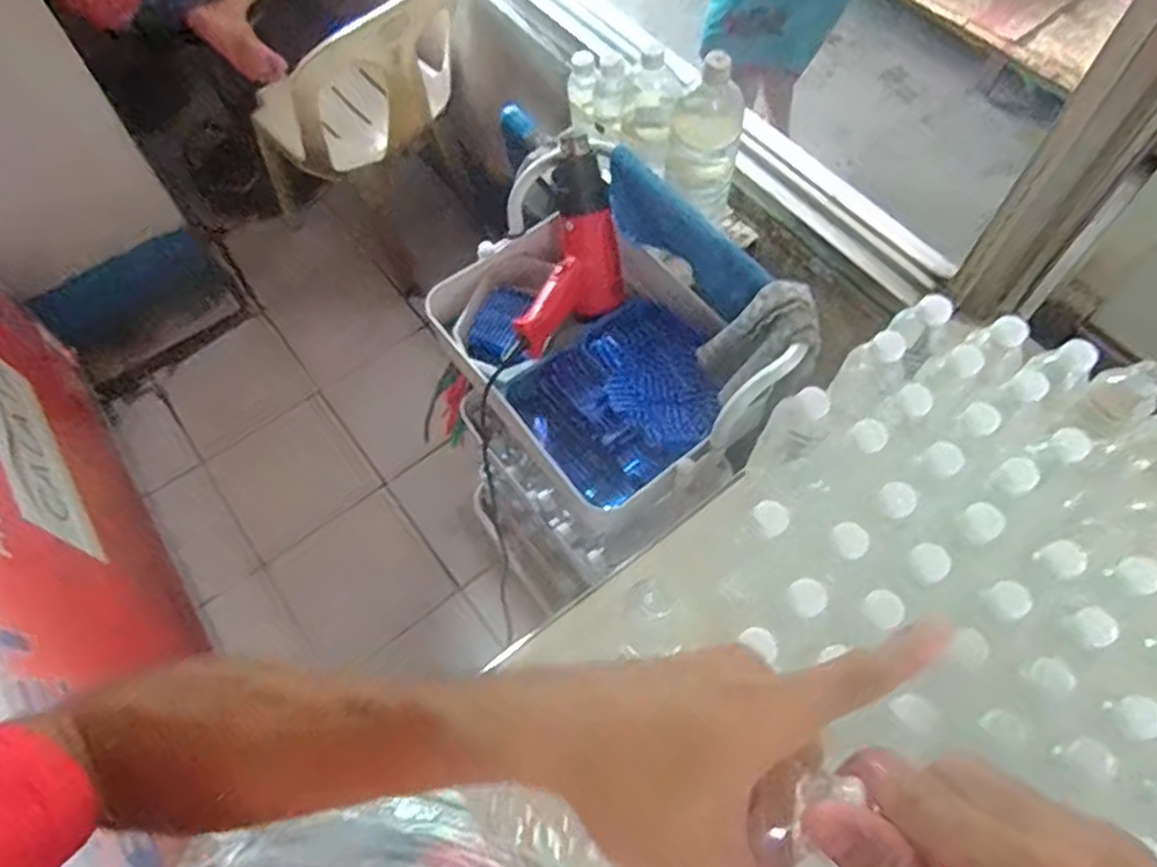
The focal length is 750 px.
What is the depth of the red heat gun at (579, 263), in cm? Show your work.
Opposite edges: (584, 134), (530, 357)
Physical size ≈ 29.5 cm
Apparent size = √((584 - 530)² + (357 - 134)²) = 229 px
Depth = focal length × physical size / apparent size = 750 × 29.5 / 229 = 96.6 cm
